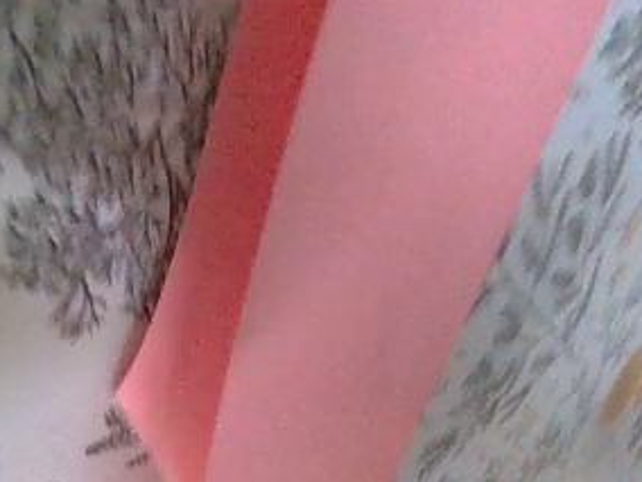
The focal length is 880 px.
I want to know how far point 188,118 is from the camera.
around 113 mm

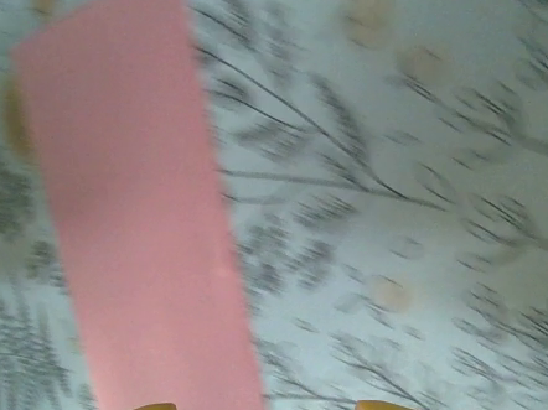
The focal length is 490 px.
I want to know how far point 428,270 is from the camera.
around 116 mm

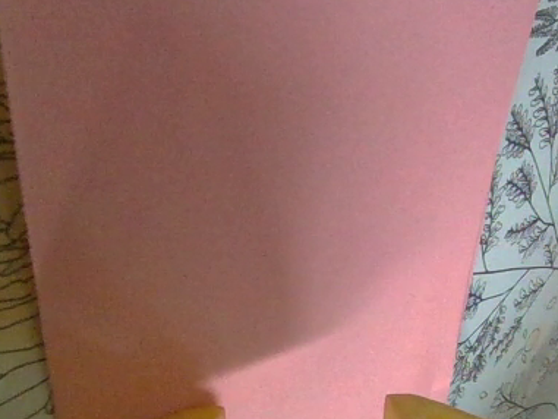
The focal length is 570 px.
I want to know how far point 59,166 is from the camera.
around 61 mm

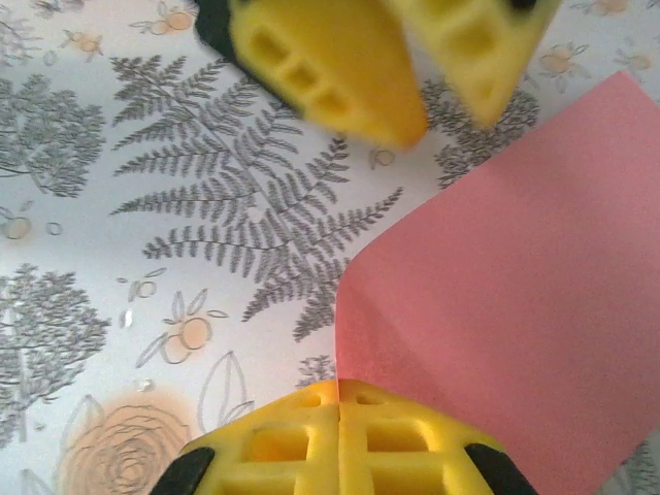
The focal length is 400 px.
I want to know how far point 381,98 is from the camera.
around 116 mm

